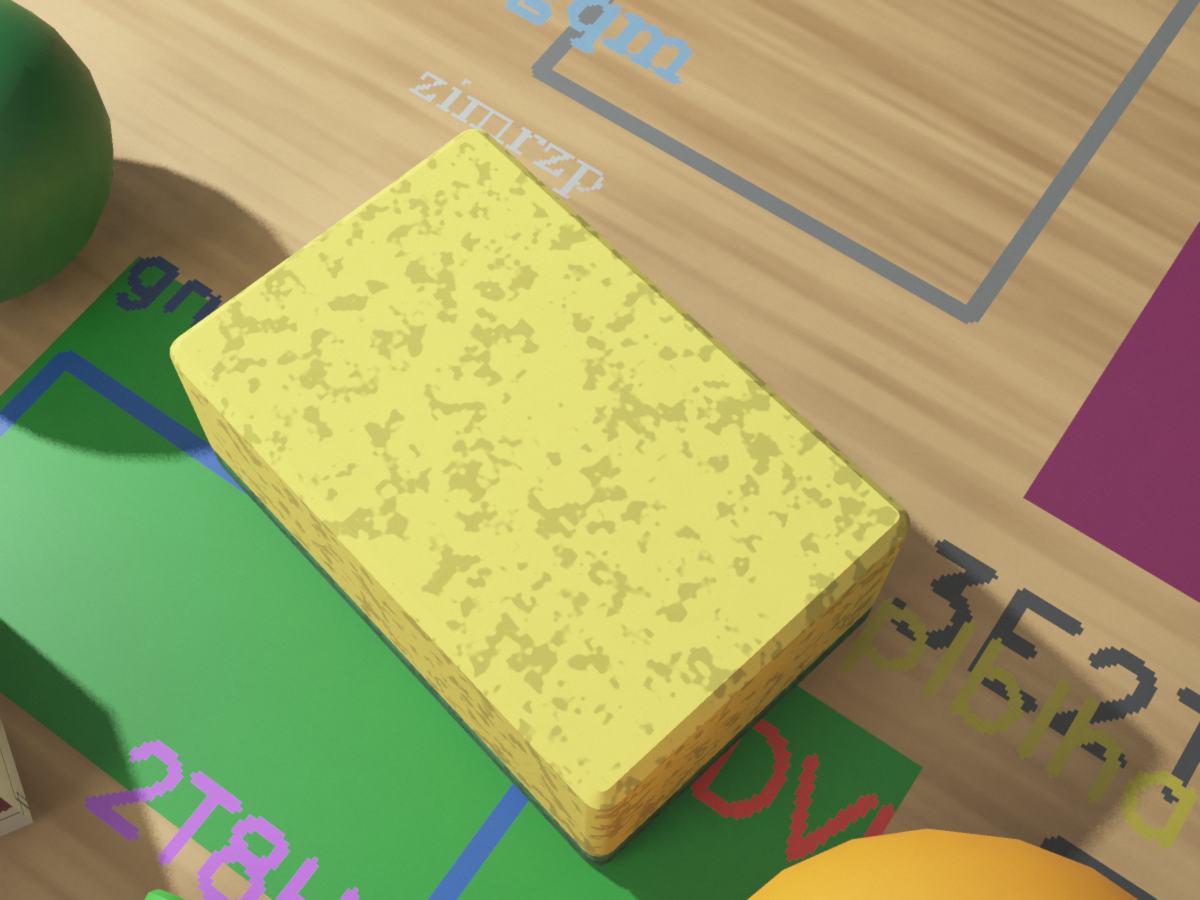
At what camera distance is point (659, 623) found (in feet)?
0.757

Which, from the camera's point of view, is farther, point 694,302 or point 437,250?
point 694,302

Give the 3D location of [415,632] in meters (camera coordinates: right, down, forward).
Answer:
(-0.028, 0.027, 0.239)

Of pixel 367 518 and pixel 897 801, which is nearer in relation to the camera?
pixel 367 518

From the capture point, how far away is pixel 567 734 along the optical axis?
223 millimetres

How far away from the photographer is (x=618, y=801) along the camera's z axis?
0.221 meters

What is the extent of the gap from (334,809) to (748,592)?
0.079 meters

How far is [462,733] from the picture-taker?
264 millimetres

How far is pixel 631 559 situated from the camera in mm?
235

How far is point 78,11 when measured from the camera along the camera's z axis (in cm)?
33.1

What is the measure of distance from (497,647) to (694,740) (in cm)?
3.2

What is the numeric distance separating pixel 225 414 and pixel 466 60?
11.4 centimetres

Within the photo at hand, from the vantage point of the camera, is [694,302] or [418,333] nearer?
[418,333]

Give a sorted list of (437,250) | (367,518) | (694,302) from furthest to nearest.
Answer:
(694,302)
(437,250)
(367,518)

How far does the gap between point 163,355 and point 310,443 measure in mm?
66

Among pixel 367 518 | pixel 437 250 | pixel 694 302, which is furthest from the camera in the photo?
pixel 694 302

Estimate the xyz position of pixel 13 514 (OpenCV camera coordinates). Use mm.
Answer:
(-103, 11, 281)

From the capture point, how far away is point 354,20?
1.086ft

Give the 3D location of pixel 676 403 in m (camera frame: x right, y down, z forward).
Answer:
(0.012, -0.007, 0.247)

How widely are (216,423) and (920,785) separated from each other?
0.423 feet

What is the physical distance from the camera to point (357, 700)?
0.267 m

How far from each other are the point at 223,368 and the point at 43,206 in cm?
4.9

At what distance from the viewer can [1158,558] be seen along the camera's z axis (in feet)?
0.919
